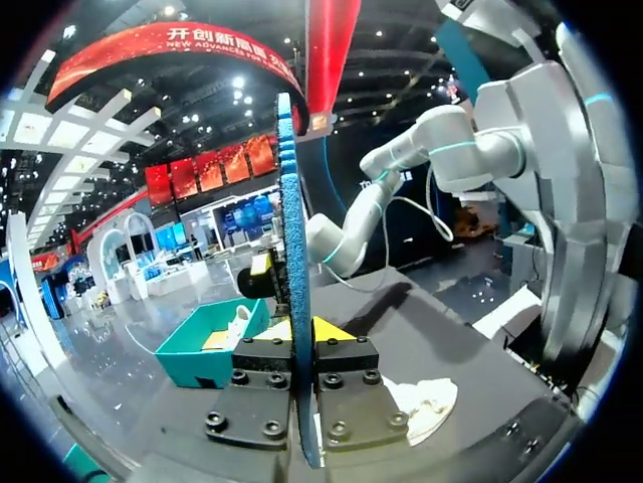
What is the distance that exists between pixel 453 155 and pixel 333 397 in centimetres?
44.6

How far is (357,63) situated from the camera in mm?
4335

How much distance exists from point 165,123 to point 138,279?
461.4 centimetres

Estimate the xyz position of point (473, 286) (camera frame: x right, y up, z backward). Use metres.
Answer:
(1.725, -0.501, -1.770)

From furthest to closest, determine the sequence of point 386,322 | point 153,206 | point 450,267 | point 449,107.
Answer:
point 153,206 → point 450,267 → point 386,322 → point 449,107

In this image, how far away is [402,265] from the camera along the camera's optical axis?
300.5 cm

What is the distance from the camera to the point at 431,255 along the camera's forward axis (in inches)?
118.08

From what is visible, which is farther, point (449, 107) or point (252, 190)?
point (252, 190)

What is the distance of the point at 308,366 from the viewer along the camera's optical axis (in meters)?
0.08

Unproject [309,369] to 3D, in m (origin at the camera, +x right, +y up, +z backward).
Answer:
(-0.001, -0.059, -0.084)

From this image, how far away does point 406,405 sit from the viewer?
0.754 ft

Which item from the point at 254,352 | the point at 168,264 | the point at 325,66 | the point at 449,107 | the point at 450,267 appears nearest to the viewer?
the point at 254,352

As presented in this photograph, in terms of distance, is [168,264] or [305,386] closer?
[305,386]

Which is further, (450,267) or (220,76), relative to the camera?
(220,76)

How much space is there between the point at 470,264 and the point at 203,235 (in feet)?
24.17

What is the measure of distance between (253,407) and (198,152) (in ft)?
26.68

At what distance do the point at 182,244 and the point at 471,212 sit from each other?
8.27 meters

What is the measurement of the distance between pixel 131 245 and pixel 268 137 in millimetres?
5730

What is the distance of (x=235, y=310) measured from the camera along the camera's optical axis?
31.03 inches

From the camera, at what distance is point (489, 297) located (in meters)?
1.47

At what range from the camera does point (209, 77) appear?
364.4 cm

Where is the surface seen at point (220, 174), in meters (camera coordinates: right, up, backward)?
(-3.179, 2.231, -6.586)

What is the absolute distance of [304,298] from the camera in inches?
3.32
